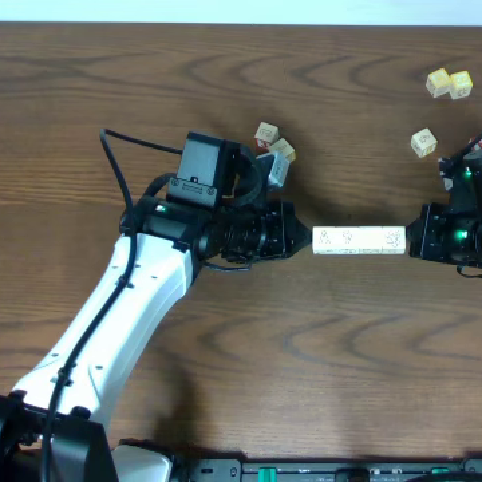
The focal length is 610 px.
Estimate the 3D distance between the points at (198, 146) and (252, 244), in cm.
13.4
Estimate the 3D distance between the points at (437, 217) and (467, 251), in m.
0.055
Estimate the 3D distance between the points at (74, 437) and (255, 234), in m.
0.327
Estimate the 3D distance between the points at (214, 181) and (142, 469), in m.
0.298
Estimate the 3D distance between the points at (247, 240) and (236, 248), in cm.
1.5
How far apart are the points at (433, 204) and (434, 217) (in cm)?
1.5
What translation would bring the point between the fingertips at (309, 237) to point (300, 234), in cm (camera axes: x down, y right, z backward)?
-0.3, -1.2, 0.9
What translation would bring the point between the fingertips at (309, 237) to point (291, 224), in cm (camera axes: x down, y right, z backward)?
-1.6, -2.2, 3.4
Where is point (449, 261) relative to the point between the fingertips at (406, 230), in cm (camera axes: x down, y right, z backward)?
3.7, 3.8, 8.9
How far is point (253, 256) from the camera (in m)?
0.717
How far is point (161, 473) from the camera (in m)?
0.658
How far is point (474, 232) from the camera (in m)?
0.655
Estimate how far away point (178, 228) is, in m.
0.554
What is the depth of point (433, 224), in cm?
69.2
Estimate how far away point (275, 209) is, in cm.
69.8
